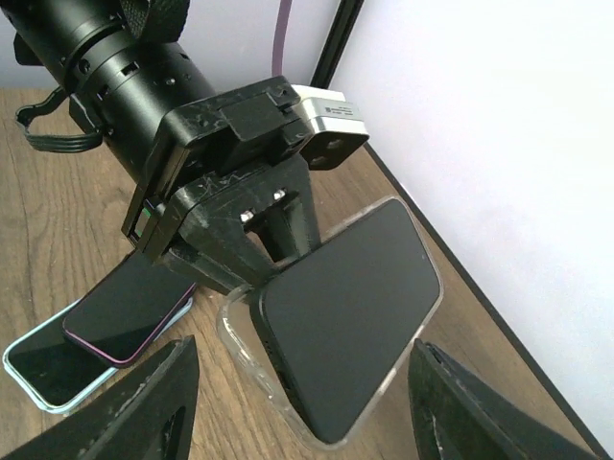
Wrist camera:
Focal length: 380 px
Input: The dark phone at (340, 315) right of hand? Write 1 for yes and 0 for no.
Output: 1
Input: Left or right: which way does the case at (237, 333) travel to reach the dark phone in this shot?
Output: right
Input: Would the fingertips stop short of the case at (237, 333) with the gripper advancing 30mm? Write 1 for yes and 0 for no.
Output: 1
